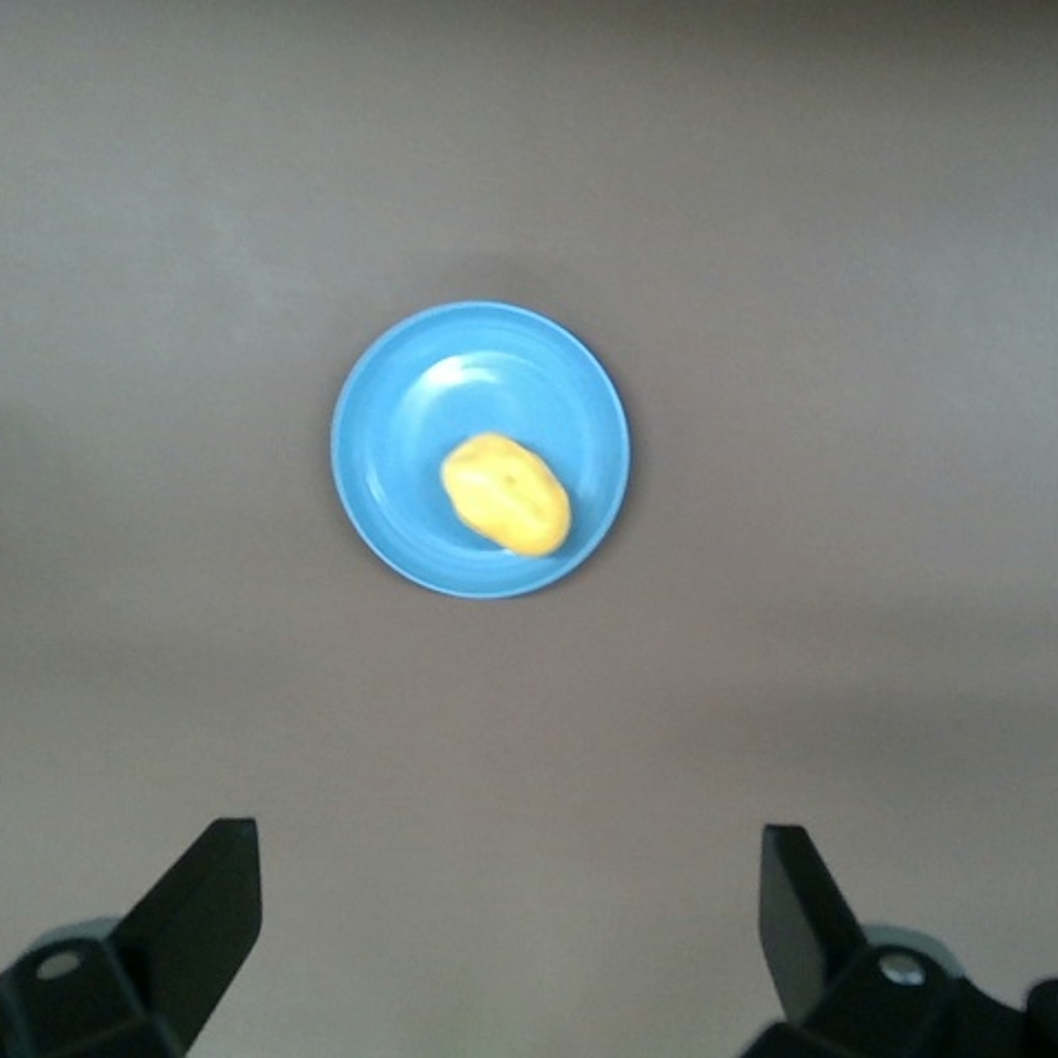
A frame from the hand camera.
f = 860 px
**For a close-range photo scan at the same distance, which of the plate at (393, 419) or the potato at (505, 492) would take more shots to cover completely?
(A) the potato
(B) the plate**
B

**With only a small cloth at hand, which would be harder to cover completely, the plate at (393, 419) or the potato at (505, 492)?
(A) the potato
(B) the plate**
B

